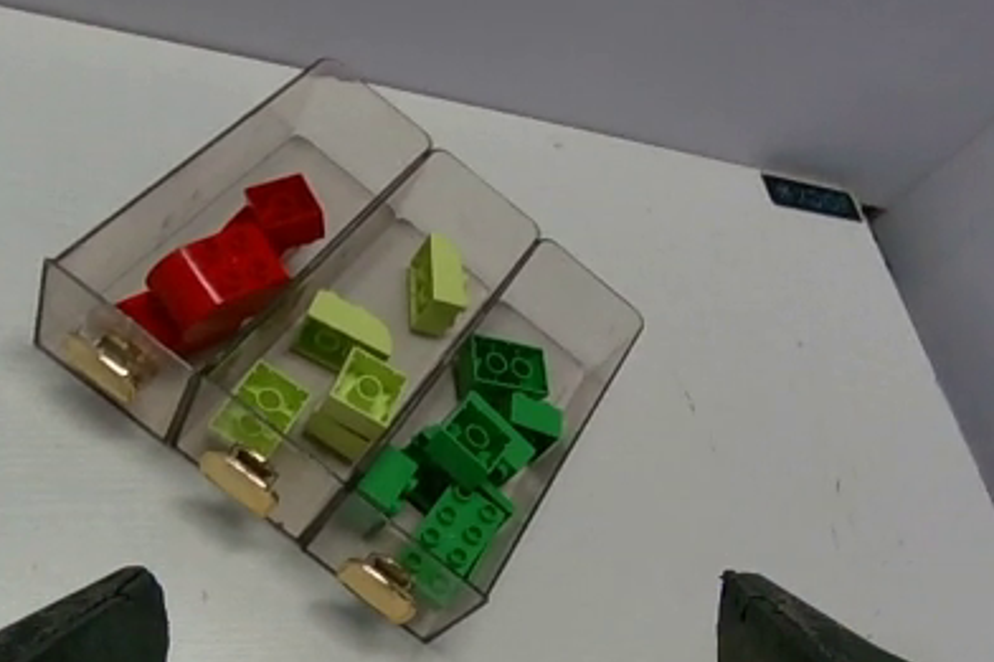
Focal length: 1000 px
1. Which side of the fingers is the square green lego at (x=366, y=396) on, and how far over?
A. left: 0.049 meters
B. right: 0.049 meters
A
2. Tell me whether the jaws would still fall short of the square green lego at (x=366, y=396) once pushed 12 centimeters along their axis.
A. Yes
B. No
A
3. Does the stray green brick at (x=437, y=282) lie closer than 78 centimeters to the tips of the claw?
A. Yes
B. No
A
